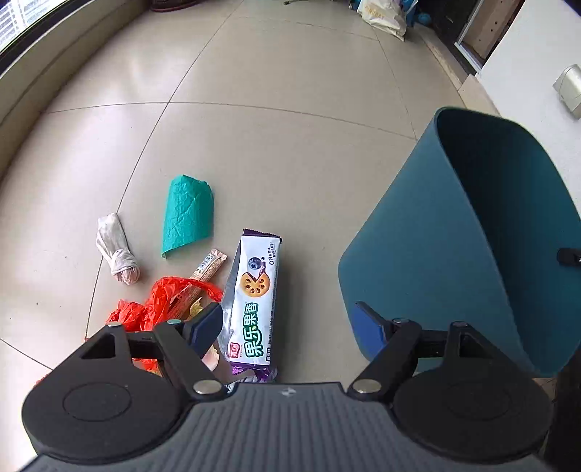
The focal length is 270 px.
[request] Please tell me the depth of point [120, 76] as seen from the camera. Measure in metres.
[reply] 0.593 metres.
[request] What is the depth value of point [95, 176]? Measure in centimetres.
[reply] 45.2 centimetres.
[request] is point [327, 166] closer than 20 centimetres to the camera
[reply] Nope.
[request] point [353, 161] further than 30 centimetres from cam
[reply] Yep.
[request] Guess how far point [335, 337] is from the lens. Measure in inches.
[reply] 15.7 inches.
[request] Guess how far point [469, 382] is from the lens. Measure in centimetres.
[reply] 5.4 centimetres.
